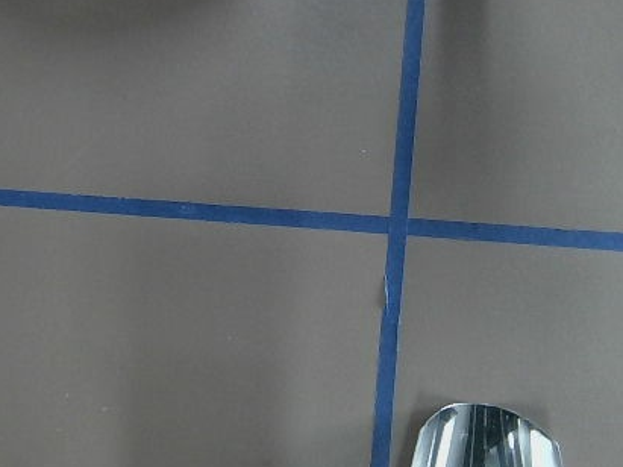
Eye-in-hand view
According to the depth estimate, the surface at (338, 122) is 15.9 in from the camera.
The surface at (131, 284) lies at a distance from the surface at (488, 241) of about 8.0 in.
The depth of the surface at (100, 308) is 15.7 in.
